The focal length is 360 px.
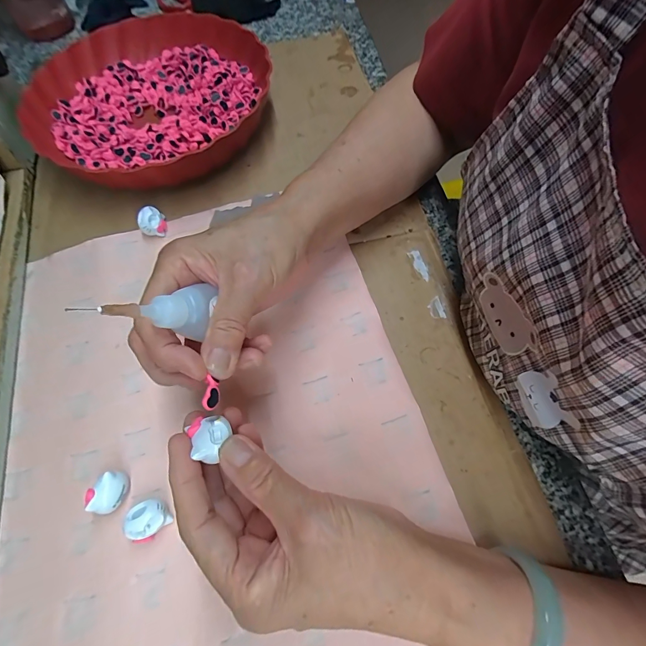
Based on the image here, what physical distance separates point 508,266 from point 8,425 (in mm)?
353

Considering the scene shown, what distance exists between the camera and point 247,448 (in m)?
0.178

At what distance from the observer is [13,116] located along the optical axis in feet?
1.121

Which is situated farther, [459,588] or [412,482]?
[412,482]

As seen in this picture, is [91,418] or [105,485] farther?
[91,418]

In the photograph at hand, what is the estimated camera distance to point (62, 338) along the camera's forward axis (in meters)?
0.292

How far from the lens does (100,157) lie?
37.1cm

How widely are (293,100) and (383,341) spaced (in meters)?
0.308

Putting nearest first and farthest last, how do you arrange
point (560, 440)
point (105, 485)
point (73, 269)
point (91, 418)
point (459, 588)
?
point (459, 588)
point (560, 440)
point (105, 485)
point (91, 418)
point (73, 269)

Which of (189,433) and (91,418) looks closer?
(189,433)

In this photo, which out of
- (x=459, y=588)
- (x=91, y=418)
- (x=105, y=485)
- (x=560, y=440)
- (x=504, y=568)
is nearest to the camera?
(x=459, y=588)

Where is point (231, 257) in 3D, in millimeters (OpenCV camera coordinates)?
(-51, -36, 202)

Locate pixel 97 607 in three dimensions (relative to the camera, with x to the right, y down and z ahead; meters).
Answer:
(-0.136, 0.172, 0.215)

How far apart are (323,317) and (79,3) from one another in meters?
0.634

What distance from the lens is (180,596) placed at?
8.47 inches

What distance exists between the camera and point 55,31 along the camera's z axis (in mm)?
526

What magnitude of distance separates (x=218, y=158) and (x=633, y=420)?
1.150 ft

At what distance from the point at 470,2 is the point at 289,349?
0.260 m

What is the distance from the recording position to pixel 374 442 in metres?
0.250

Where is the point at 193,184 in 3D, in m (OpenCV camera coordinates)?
(-0.127, -0.136, 0.358)

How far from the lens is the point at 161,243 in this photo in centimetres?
33.8

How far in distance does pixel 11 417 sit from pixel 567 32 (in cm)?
40.8

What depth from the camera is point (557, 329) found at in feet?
0.574
